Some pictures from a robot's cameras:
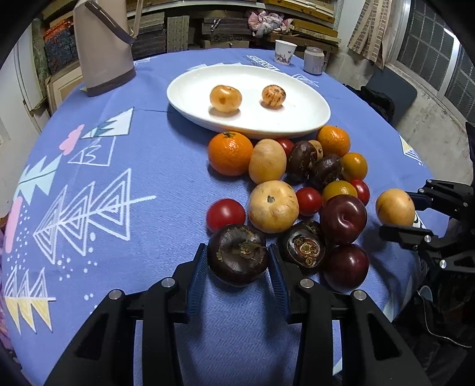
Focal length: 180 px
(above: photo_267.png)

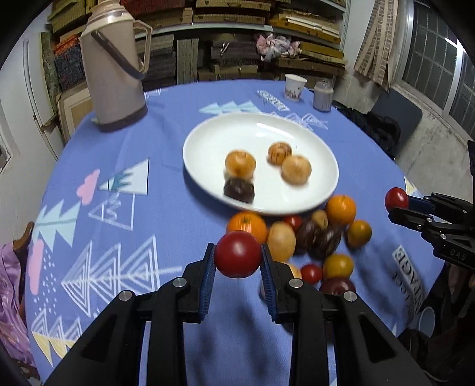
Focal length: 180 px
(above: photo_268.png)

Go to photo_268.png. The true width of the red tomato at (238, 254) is 28 millimeters.
